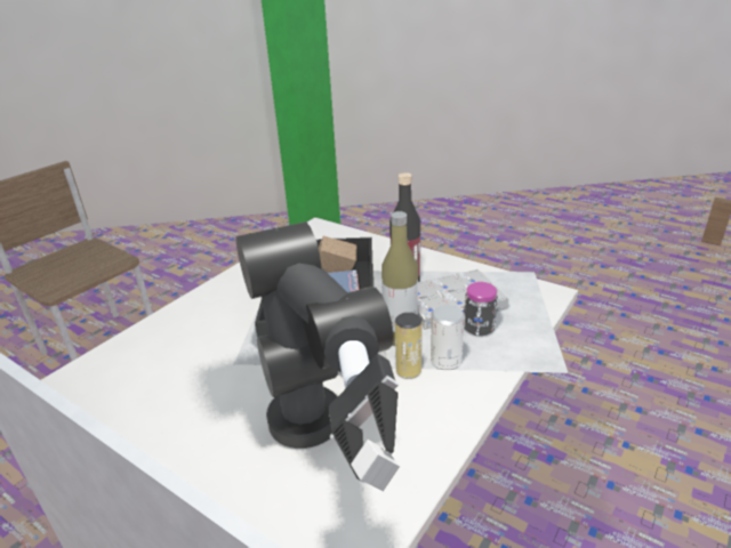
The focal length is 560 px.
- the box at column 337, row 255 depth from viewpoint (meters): 1.4
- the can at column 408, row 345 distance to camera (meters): 1.1
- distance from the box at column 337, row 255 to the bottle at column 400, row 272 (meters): 0.3
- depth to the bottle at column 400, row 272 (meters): 1.1
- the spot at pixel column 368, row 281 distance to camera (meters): 1.5
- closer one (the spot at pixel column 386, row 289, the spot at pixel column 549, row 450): spot at pixel column 386, row 289
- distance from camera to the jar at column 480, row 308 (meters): 1.2
